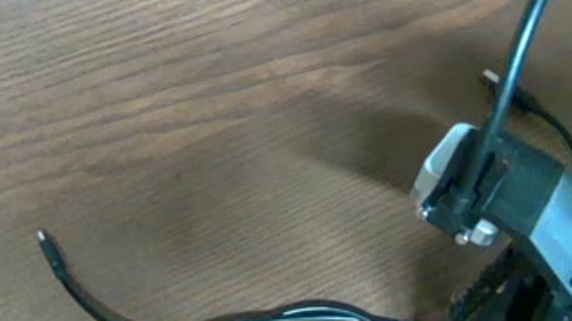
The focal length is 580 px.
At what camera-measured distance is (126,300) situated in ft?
1.050

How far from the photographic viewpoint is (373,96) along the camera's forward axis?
1.269 feet

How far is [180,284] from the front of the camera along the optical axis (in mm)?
326

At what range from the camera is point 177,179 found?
352 millimetres

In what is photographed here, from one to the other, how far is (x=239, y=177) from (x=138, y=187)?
61 mm

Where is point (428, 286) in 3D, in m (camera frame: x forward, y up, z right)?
(0.338, -0.075, 0.085)

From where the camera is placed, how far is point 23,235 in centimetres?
33.0

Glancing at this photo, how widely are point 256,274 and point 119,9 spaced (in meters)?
0.205

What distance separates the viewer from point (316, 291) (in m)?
0.331

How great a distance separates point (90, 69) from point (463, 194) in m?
0.260

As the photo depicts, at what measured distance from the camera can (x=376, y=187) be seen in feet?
1.183

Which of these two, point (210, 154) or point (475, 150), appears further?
point (210, 154)

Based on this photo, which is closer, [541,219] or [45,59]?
[541,219]

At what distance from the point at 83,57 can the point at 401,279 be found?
24.8cm

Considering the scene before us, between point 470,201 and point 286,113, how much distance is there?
176mm

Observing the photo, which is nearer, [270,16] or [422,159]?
[422,159]

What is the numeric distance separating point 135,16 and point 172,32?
0.092 ft

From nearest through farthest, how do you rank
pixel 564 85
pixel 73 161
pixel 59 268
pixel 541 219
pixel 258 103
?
pixel 541 219, pixel 59 268, pixel 73 161, pixel 258 103, pixel 564 85

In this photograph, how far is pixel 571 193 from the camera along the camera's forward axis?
223 millimetres

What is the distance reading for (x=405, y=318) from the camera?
329 mm

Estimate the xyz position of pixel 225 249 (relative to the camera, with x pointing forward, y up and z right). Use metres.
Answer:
(0.337, -0.053, -0.036)

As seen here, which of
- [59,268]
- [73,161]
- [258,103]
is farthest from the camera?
[258,103]

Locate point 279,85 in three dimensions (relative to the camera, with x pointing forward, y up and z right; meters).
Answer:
(0.384, 0.049, -0.004)
